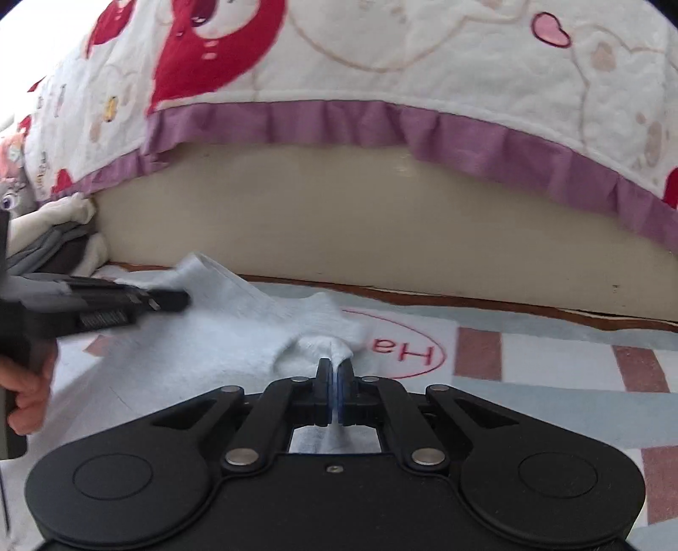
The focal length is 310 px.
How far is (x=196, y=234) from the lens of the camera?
1.397 ft

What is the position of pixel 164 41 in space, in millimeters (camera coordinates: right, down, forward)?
(-194, -283, 243)

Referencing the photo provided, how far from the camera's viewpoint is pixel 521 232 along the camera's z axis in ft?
0.885

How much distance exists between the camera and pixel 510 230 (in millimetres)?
273

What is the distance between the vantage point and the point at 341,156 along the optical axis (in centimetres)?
29.7

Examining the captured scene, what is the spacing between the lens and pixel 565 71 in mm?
160

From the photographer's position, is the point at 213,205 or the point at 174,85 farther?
the point at 213,205

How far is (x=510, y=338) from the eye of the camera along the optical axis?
0.269 meters

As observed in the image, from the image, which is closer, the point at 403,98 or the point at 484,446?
the point at 484,446

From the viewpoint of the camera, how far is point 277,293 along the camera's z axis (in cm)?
37.3

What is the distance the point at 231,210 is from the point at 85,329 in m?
0.269

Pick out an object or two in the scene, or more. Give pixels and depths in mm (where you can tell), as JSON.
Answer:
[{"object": "white quilt", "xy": [424, 55], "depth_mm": 205}, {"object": "pale blue-white garment", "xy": [220, 326]}, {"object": "mat", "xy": [551, 382], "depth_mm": 217}, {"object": "red oval logo", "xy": [403, 352], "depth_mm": 274}]

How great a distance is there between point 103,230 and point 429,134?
24.33 inches

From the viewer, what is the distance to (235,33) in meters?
0.229

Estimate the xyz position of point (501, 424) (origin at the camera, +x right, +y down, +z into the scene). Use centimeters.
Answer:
(4.3, 3.5, 6.9)

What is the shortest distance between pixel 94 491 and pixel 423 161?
12.11 inches

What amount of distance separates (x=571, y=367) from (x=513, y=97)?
23.5 centimetres

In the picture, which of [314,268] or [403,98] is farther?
[314,268]
